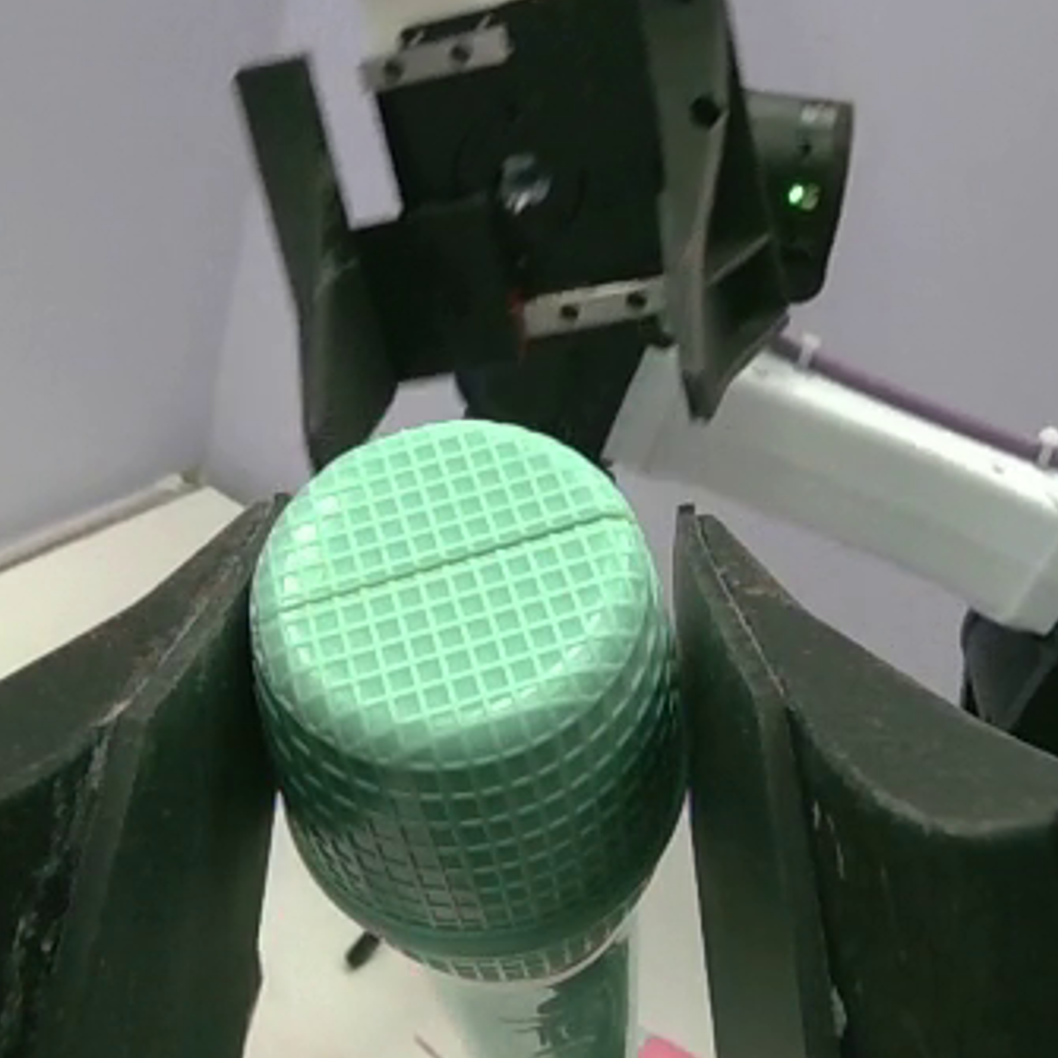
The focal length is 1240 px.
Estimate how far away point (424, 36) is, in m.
0.35
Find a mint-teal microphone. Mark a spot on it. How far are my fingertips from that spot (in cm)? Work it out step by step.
Where the fingertips would meet: at (492, 540), depth ≈ 14.9 cm
Mint-teal microphone: at (462, 623), depth ≈ 10.6 cm
Ahead = object depth − fingertip depth = 10.6 − 14.9 = -4.3 cm
Right of the fingertips ≈ -0.1 cm
Down from the fingertips ≈ 0.2 cm
Straight-line distance = √(ahead² + right² + down²) = √((-4.3)² + (-0.1)² + 0.2²) = 4.3 cm
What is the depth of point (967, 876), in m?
0.05
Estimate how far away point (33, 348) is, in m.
0.92
